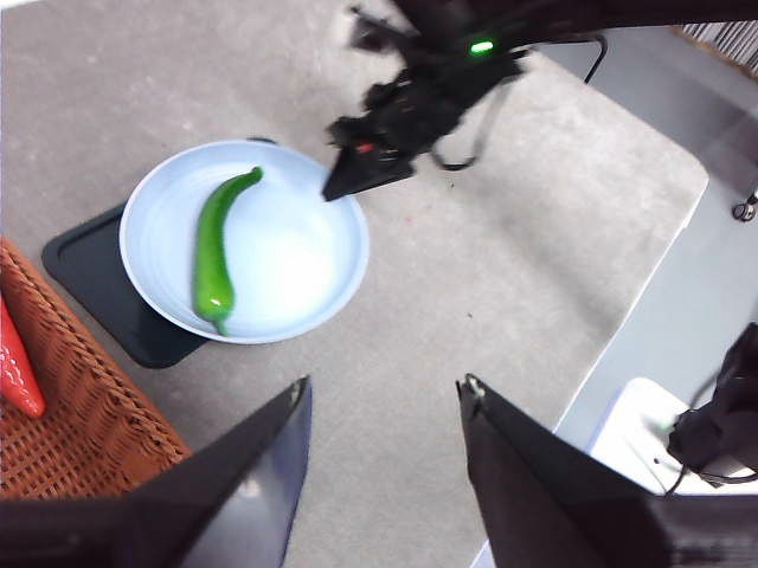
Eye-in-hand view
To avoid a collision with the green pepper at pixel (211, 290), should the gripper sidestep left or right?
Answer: right
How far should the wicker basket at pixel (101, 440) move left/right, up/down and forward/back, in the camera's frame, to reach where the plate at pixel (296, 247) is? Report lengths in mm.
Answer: 112 right, 148 up and 155 forward
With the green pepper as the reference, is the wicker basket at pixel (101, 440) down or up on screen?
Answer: down
